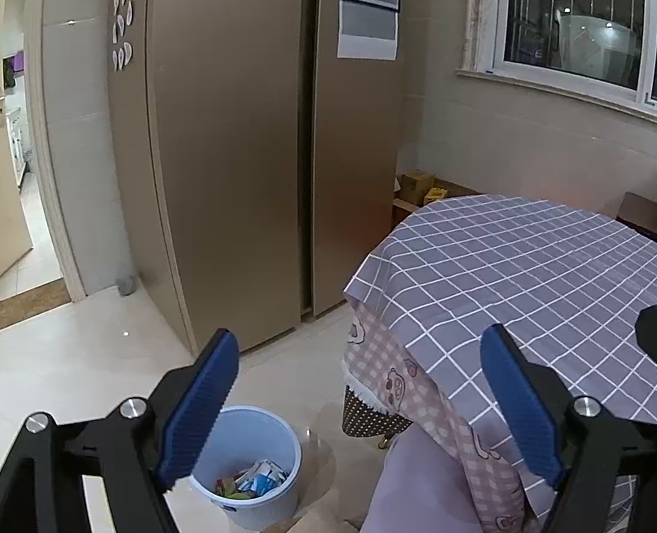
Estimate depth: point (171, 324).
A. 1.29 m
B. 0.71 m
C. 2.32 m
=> A.
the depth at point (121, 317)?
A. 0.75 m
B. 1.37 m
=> B.
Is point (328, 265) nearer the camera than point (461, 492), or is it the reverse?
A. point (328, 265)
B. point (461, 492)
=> B.
